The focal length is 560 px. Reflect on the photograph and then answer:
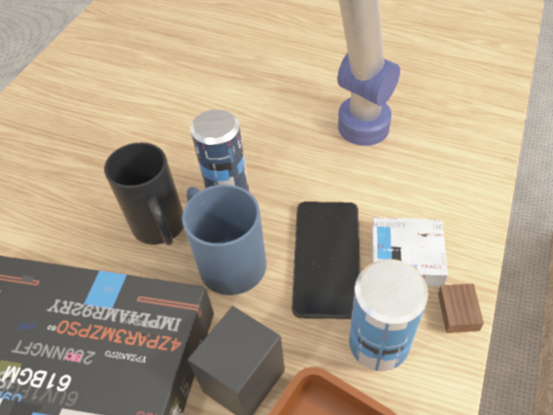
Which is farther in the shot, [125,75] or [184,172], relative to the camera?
[125,75]

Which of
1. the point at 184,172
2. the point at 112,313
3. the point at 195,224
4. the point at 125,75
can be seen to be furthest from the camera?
the point at 125,75

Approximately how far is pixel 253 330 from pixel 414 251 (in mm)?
220

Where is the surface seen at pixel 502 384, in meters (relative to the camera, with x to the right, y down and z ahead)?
(0.588, 0.460, 1.386)

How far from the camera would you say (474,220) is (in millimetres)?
678

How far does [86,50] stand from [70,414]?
1.994ft

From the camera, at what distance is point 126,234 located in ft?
2.279

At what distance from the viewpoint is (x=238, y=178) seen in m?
0.656

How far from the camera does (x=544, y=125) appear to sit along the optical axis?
193.7 centimetres

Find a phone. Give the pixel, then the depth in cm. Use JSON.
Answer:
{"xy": [326, 259], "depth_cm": 64.6}

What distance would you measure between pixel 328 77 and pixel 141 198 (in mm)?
381

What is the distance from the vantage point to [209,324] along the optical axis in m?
0.608

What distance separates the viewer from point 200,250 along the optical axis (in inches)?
22.49

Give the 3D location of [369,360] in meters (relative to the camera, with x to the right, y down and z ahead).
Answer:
(0.094, 0.153, 0.549)

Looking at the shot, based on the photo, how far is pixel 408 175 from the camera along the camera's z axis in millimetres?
728

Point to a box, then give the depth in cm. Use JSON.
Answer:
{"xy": [411, 245], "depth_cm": 62.8}

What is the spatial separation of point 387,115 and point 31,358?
0.507m

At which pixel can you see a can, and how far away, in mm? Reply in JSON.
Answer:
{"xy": [386, 314], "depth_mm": 476}

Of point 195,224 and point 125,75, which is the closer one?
point 195,224

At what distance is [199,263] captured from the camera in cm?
60.3
